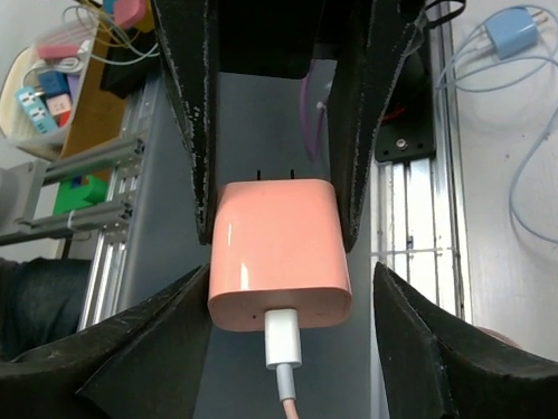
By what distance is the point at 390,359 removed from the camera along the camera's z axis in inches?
4.26

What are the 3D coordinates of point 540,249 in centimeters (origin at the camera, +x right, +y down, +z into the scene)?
(24.3, 3.7, 39.0)

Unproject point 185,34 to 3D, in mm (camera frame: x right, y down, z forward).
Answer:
(-26, -49, 126)

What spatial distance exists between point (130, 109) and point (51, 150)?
506 mm

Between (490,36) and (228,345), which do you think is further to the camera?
(228,345)

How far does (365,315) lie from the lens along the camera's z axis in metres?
0.463

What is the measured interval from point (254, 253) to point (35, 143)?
1276mm

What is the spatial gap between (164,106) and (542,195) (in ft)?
2.035

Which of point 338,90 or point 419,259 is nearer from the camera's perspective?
point 338,90

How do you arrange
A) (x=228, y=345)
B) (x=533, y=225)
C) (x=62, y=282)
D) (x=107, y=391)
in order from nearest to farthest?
(x=107, y=391)
(x=533, y=225)
(x=228, y=345)
(x=62, y=282)

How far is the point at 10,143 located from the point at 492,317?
1282 mm

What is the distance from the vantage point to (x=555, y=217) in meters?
0.392

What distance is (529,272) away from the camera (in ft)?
1.276

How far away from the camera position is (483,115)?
46.5 cm

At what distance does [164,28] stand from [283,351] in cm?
9.6

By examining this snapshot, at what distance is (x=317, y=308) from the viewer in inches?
5.11

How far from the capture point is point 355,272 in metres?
0.486

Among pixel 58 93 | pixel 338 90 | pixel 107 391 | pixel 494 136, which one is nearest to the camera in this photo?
pixel 107 391

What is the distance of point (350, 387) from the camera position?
446mm

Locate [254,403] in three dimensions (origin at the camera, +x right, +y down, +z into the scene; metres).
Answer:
(-0.028, 0.222, 0.499)

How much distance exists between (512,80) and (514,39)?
1.63 inches

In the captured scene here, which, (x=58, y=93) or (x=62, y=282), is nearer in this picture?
(x=62, y=282)

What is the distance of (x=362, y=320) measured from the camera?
1.518ft
